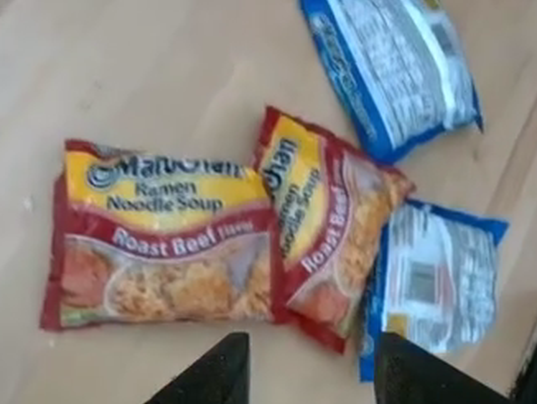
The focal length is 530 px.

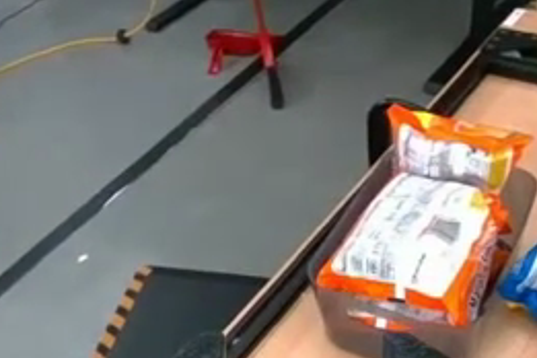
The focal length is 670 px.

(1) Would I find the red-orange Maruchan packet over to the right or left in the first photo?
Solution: left
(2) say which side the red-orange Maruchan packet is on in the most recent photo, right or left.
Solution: right
